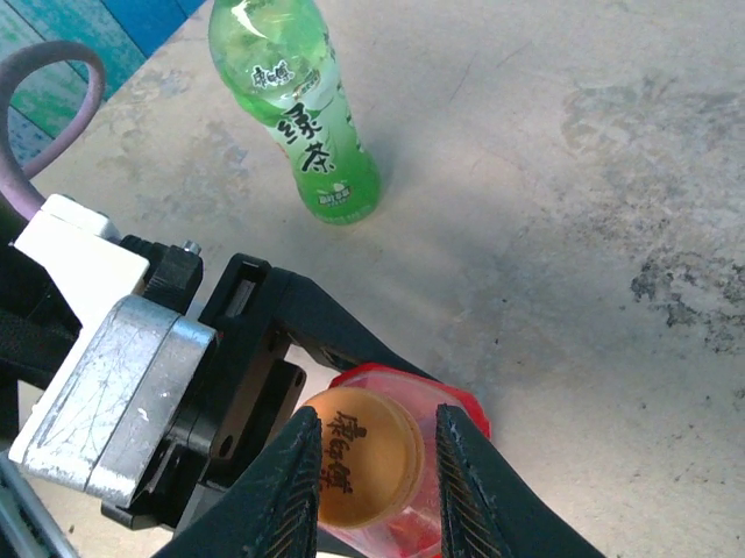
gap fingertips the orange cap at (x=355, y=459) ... 0.008 m.
